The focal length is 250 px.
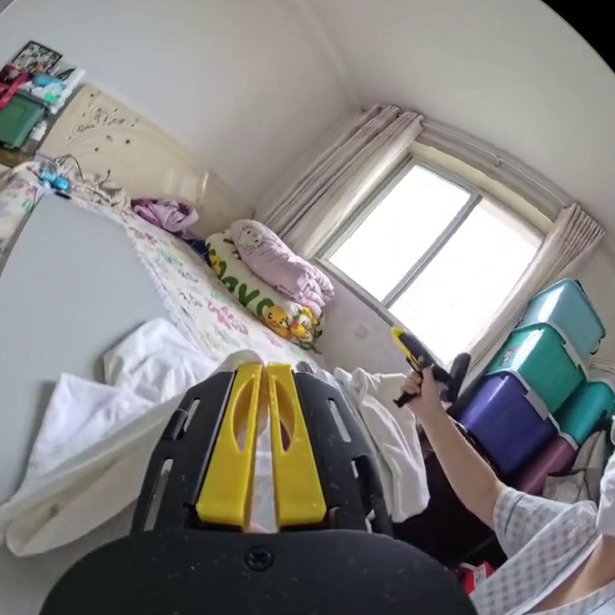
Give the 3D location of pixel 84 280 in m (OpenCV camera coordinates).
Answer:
(-0.530, -0.094, 0.467)

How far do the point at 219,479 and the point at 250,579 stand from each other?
0.03m

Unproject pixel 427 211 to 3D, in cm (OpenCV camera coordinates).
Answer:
(113.9, -92.4, 224.2)

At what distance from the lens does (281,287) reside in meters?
1.50

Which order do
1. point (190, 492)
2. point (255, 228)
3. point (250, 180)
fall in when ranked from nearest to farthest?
point (190, 492) → point (255, 228) → point (250, 180)

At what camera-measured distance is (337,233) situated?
243.6cm

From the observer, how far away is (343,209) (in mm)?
2241

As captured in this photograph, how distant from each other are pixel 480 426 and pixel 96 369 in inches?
55.00

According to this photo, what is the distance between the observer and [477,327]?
1.76m

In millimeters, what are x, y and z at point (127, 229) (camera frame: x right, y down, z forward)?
(-900, -448, 1087)

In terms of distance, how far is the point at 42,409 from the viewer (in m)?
0.17

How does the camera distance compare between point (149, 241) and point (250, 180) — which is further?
point (250, 180)

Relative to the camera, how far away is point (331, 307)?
2061 mm

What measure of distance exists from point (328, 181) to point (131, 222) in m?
1.74

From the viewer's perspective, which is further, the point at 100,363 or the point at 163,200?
the point at 163,200

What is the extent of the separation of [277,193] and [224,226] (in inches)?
26.04

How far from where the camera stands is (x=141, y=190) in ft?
5.28

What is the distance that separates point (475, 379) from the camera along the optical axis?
1.32m

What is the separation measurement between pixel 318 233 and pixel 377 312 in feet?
2.74

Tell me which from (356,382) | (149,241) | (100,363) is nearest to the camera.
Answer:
(100,363)

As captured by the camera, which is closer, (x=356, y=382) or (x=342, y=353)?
(x=356, y=382)

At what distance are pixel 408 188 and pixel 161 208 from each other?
7.396ft

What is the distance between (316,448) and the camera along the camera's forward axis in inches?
2.83
